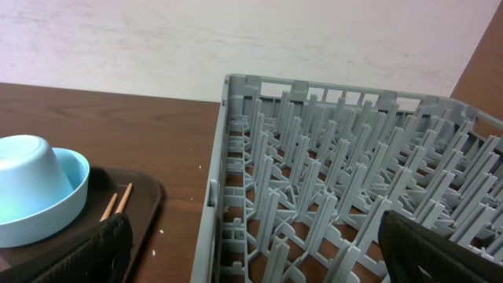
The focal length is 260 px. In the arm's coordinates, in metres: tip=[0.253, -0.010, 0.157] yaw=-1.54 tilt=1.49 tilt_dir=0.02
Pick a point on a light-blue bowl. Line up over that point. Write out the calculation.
Light-blue bowl: at (23, 231)
Spot straight below the gripper: below the picture
Error right in the picture ~ -0.196 m
Error up in the picture ~ 0.095 m
Picture right, in the arm's axes = (cos(yaw), sin(yaw)) = (cos(-1.54), sin(-1.54)) = (0.031, -1.000)
Picture up, in the arm's axes = (-sin(yaw), cos(yaw)) = (1.000, 0.031)
Move = error right * picture right + error up * picture up = -0.196 * (0.031, -1.000) + 0.095 * (1.000, 0.031) = (0.089, 0.199) m
Target = tip + move = (0.253, -0.010) + (0.089, 0.199) = (0.342, 0.189) m
Length of the move = sqrt(0.089**2 + 0.199**2) = 0.218 m
Lined up before the move (within 0.02 m)? 0.218 >= 0.02, so no
